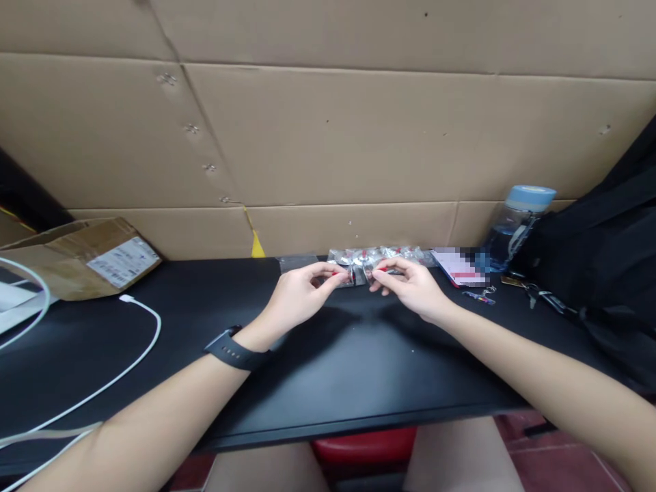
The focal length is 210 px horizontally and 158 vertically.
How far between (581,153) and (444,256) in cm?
39.2

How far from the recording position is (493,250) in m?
0.423

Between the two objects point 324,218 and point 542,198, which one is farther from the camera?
point 324,218

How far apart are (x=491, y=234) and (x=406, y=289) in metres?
0.305

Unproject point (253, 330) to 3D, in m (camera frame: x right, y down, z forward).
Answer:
(-0.082, 0.129, 0.276)

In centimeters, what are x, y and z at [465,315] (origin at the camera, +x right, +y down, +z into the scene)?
(17.7, 12.0, 24.7)

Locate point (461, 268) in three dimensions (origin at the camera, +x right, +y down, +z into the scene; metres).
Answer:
(0.303, 0.070, 0.438)

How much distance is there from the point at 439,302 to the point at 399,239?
282mm

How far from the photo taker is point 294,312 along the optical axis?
11.15 inches

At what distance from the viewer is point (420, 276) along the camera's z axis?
0.291 m

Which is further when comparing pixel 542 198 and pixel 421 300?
pixel 542 198

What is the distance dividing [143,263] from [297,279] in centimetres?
42.2

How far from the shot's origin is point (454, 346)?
11.50 inches

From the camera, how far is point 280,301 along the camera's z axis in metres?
0.289

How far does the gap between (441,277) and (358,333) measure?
234mm

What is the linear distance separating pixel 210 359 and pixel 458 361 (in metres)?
0.305

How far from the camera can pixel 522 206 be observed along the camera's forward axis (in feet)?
1.055

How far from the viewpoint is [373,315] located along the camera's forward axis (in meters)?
0.366

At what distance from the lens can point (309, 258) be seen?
54.3 centimetres

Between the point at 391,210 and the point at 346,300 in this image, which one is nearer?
the point at 346,300

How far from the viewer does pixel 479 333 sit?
228mm
